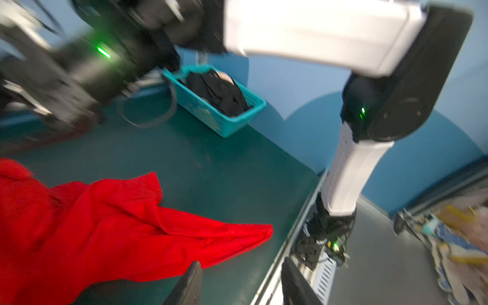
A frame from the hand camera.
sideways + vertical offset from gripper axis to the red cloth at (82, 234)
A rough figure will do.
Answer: 0.28 m left, 0.15 m down
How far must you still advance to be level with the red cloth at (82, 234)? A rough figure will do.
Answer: 0.16 m
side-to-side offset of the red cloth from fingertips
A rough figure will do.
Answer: 0.28 m left
